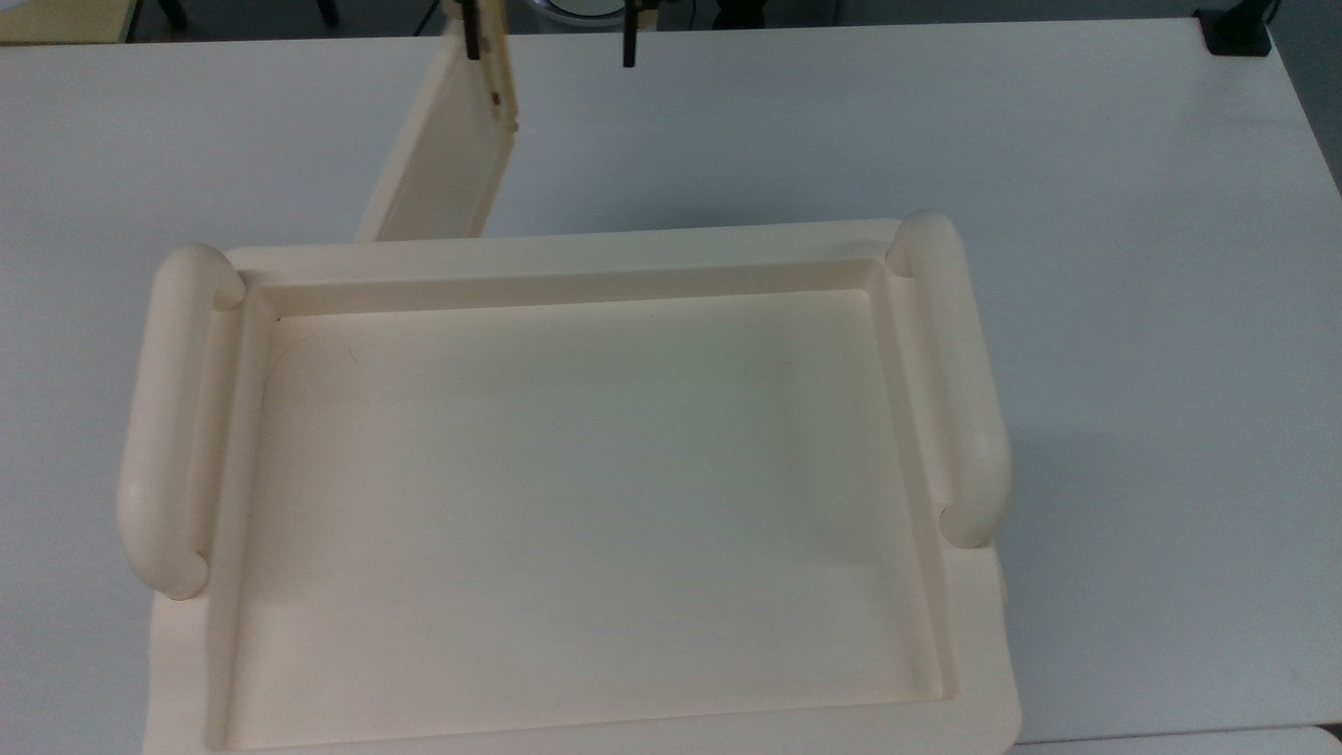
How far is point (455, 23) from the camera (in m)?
0.547
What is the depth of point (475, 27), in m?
0.555
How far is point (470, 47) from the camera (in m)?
0.555
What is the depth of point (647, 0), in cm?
53.9
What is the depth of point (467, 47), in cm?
55.5
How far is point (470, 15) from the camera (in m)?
0.540
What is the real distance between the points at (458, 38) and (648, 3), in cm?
11.5
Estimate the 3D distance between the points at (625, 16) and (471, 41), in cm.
9.3
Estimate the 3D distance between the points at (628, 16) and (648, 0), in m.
0.014
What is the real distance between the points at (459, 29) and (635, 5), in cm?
10.6
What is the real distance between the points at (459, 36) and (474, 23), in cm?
1.2
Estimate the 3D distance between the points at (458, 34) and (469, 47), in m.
0.009
